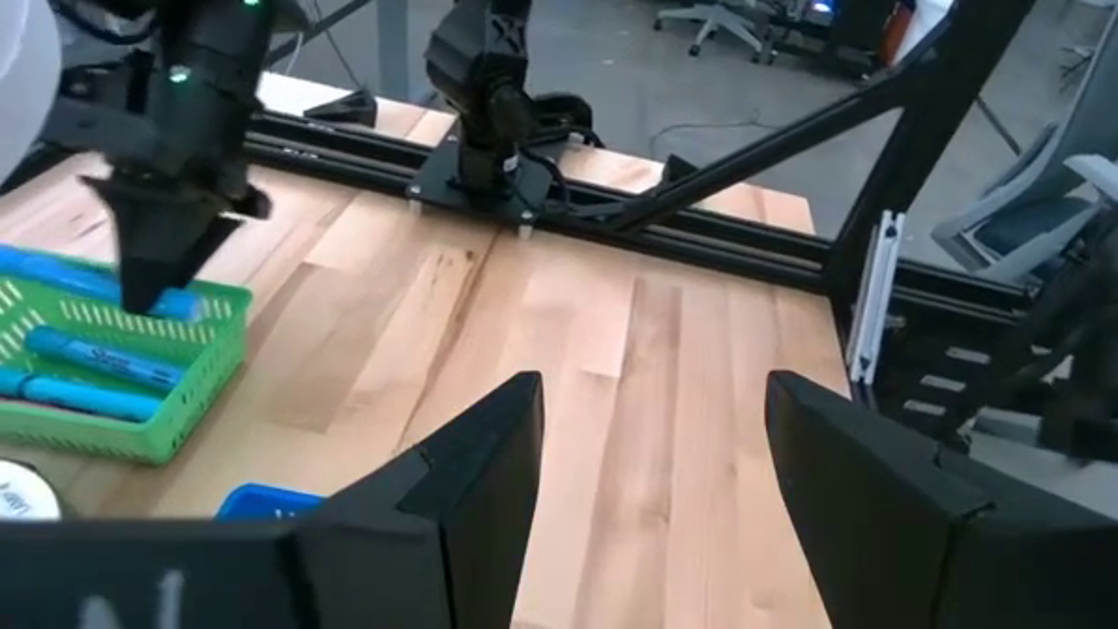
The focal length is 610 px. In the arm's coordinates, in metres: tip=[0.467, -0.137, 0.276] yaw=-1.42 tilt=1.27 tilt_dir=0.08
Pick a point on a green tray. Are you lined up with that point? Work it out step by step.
Green tray: pixel (117, 371)
Where the gripper would land if lowered straight down: below the image
Gap right in the image ~ -0.269 m
Gap up in the image ~ 0.199 m
Image right, in the arm's axes = (cos(yaw), sin(yaw)) = (cos(-1.42), sin(-1.42)) = (0.150, -0.989)
Image up, in the arm's axes = (-sin(yaw), cos(yaw)) = (0.989, 0.150)
Move = gap right * image right + gap up * image up = -0.269 * (0.150, -0.989) + 0.199 * (0.989, 0.150) = (0.156, 0.296) m
New position = tip + move = (0.467, -0.137) + (0.156, 0.296) = (0.623, 0.159) m
Distance to move = sqrt(0.156**2 + 0.296**2) = 0.335 m
Lined up (within 0.02 m)? 0.335 >= 0.02, so no
